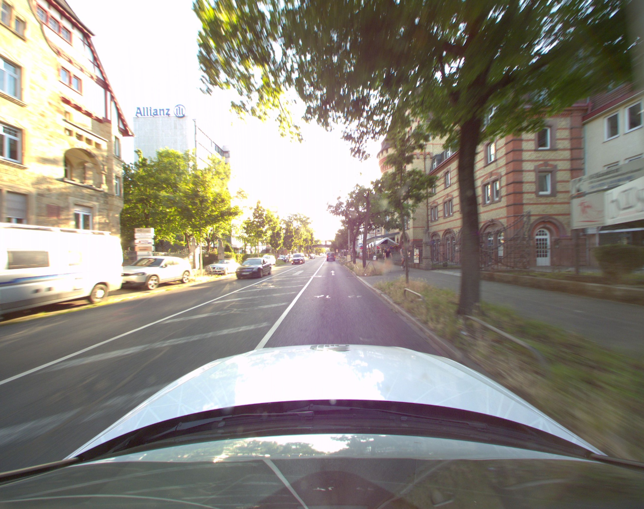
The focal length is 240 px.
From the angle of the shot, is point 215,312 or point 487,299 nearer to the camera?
point 487,299

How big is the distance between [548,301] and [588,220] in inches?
157

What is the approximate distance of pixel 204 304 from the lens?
24.4 ft

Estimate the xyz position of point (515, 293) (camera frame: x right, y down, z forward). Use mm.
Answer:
(5675, 1211, 7245)

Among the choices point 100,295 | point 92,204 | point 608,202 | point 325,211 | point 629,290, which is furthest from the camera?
point 325,211

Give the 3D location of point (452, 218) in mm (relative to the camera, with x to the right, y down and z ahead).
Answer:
(13155, -3583, 25091)

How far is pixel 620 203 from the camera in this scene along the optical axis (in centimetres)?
649

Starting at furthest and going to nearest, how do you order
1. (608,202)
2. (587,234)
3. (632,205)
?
1. (587,234)
2. (608,202)
3. (632,205)

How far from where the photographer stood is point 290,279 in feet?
48.8

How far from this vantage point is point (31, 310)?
366cm

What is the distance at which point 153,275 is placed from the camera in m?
11.8

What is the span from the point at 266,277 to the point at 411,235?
73.0 feet

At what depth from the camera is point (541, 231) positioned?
18888mm

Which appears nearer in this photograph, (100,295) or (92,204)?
(100,295)

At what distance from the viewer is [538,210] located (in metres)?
16.6

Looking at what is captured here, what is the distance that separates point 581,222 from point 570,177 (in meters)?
12.8

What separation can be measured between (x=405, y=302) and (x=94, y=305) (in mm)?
10128

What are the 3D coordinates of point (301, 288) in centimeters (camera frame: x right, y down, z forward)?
(-110, 155, 1082)

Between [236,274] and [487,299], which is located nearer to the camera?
[487,299]

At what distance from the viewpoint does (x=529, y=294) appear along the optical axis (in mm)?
6991

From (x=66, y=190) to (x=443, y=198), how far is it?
32.2m

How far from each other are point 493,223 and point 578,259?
1189 centimetres

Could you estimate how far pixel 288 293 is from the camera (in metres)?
9.35
